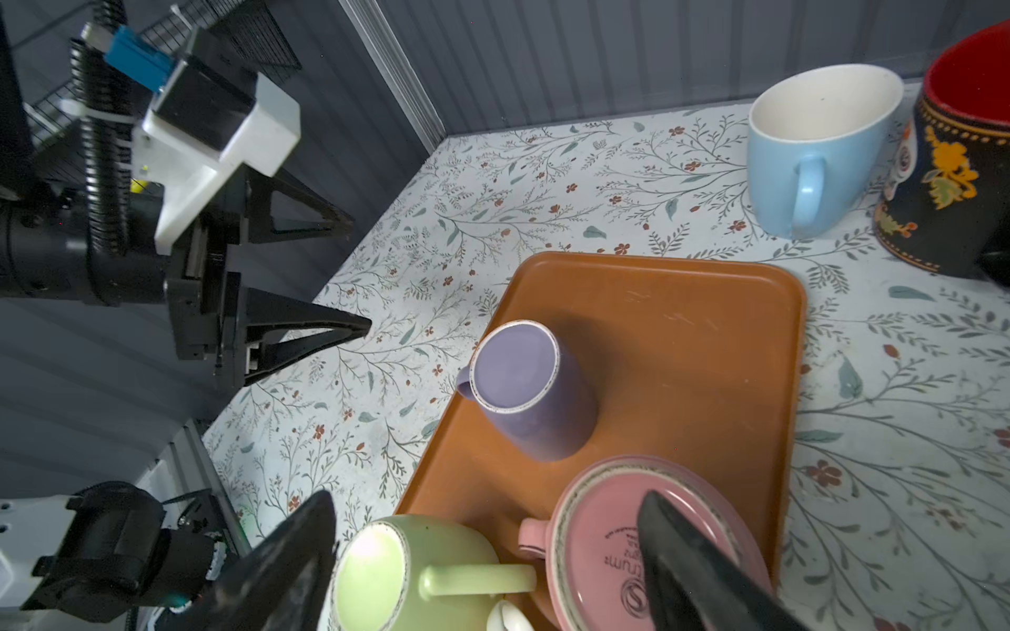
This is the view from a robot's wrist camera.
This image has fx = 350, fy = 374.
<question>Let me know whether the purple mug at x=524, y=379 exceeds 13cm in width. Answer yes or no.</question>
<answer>No.</answer>
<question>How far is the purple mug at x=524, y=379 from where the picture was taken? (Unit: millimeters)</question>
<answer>Approx. 255mm.</answer>
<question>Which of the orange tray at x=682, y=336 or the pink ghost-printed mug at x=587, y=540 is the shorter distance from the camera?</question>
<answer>The pink ghost-printed mug.</answer>
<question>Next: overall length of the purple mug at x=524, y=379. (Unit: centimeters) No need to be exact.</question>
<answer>Approx. 11cm.</answer>
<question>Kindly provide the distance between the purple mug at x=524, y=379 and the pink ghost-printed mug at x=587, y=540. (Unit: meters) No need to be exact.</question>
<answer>Approx. 0.11m.</answer>
